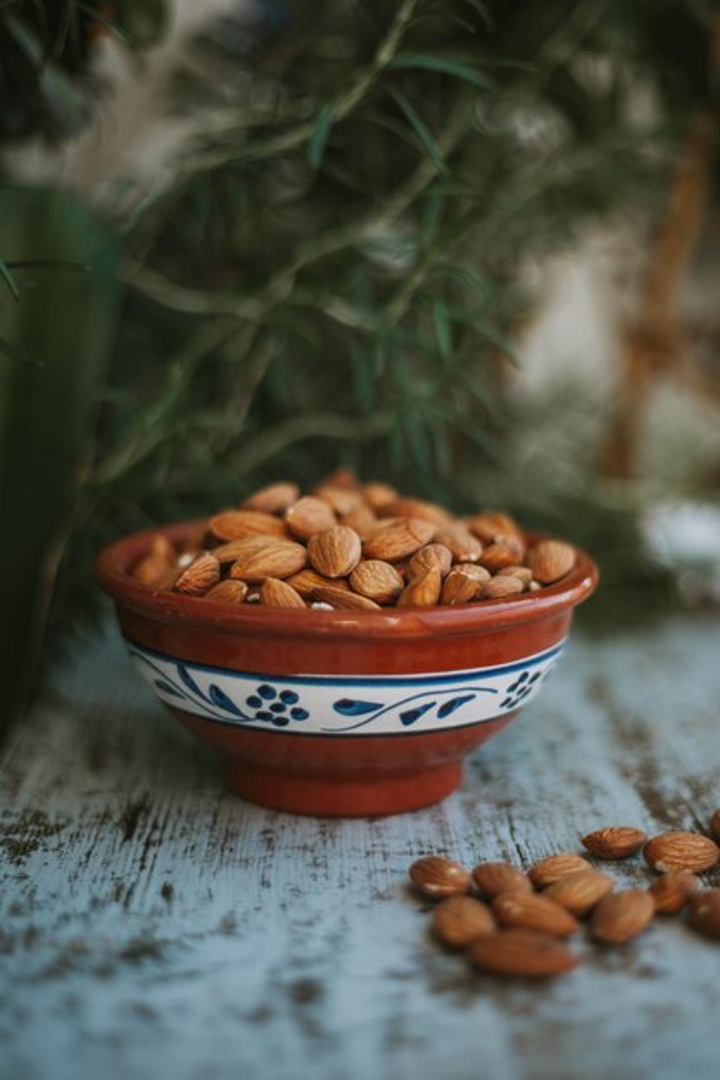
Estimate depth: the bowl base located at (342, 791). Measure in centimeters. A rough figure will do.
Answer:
Roughly 48 cm from the viewpoint.
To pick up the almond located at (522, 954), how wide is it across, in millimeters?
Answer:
About 11 mm, judging by the image.
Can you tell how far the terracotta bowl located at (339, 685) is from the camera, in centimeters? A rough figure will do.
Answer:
The camera is 45 cm from the terracotta bowl located at (339, 685).
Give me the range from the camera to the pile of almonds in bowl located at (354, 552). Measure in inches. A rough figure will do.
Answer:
Somewhere near 19 in.
